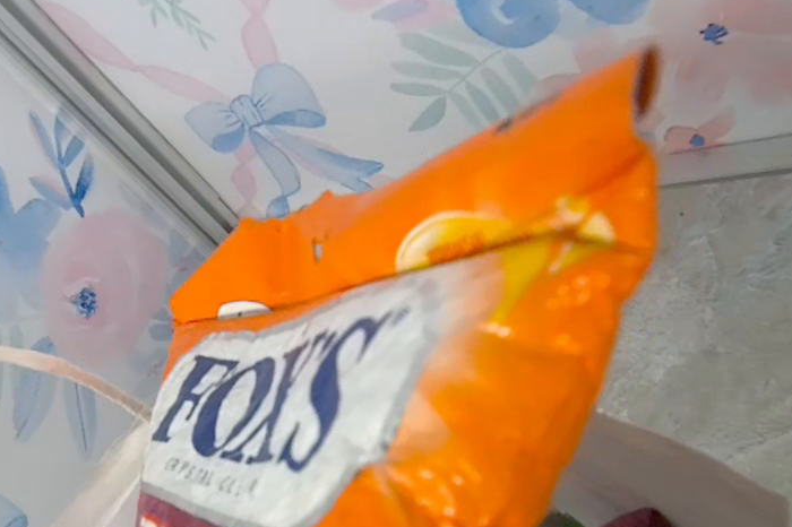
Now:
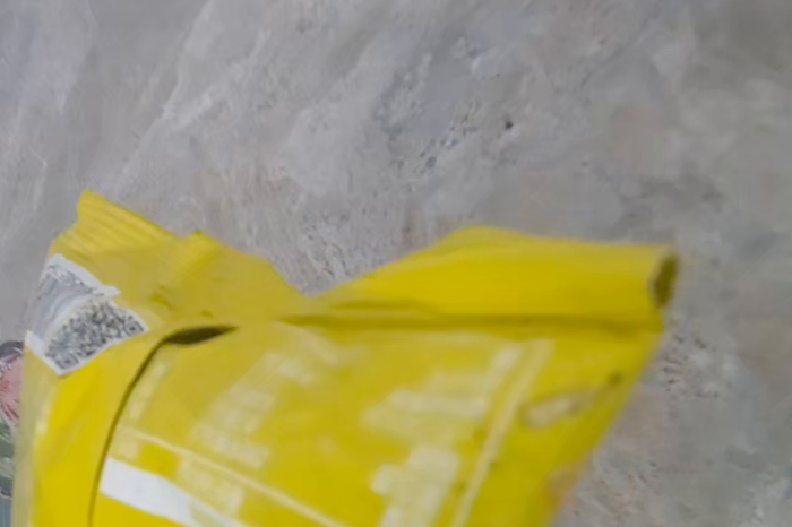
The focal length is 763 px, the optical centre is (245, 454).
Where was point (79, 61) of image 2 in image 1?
[689, 350]
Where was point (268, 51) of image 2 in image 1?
out of view
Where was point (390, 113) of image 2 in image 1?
out of view
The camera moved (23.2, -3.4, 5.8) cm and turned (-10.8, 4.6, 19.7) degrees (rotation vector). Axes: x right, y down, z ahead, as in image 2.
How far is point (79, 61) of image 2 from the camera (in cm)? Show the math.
In image 1: (689, 350)
Lens distortion: small, but non-square pixels can throw off triangulation
Depth by eye ~ 33.6 cm
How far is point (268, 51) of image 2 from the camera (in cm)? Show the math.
In image 1: out of view, so can't triangulate
Depth by eye ~ 26.3 cm
